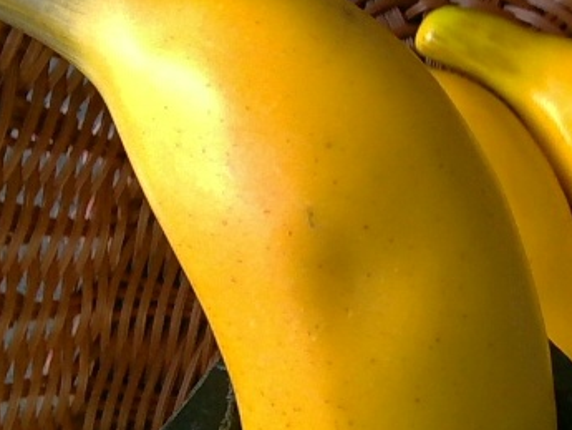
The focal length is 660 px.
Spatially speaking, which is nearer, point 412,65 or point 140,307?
point 412,65

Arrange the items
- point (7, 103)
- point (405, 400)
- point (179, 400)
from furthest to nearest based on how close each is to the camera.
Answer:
point (179, 400)
point (7, 103)
point (405, 400)

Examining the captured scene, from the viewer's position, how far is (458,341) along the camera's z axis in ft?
0.212

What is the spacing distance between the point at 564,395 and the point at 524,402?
16 millimetres

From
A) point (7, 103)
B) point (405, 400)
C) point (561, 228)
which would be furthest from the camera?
point (7, 103)

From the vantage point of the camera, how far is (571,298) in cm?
13.8

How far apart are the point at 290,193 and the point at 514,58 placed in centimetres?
10.7

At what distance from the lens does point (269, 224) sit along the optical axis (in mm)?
66

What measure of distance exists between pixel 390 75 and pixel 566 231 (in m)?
0.089

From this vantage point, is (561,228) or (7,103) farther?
(7,103)

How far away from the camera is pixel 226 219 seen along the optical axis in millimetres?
68

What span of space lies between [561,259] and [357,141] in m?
0.091

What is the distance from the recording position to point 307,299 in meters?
0.065

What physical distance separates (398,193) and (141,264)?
0.146 metres

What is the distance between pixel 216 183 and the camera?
6.9 centimetres

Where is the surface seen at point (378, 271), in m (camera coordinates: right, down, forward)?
(0.009, 0.006, 0.065)

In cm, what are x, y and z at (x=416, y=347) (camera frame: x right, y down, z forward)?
(1.3, 1.3, 6.4)

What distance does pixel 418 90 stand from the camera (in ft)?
0.232

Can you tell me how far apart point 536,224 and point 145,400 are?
0.408 ft

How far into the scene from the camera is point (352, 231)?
0.065 m

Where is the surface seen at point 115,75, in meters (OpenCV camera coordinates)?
(-0.019, -0.016, 0.077)

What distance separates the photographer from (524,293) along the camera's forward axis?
0.228ft

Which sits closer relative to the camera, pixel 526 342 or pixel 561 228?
pixel 526 342
